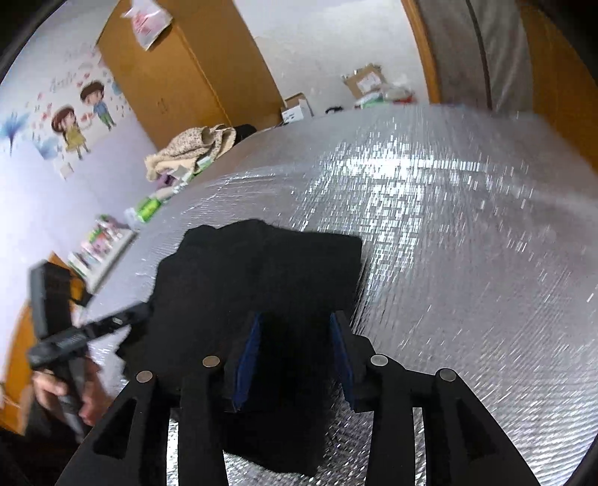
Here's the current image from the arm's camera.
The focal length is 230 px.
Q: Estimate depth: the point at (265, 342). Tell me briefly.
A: The depth of the point at (265, 342) is 146 mm.
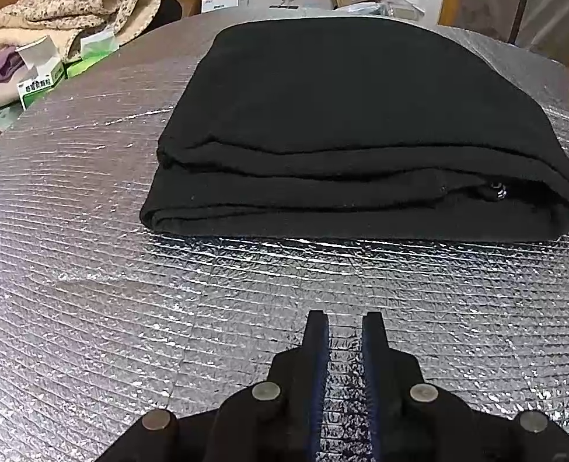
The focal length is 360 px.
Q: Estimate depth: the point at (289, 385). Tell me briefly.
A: The depth of the point at (289, 385) is 86 mm.
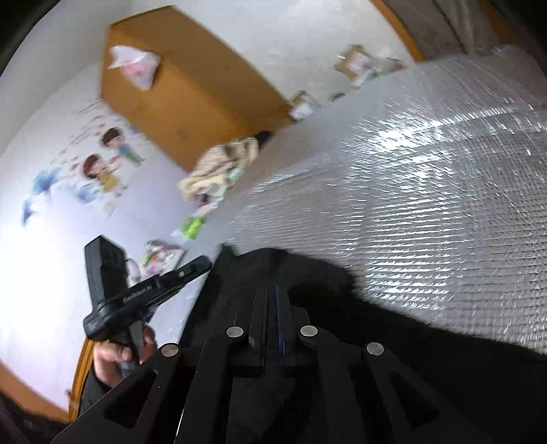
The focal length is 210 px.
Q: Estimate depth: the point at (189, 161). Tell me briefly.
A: The depth of the point at (189, 161) is 1490 mm.
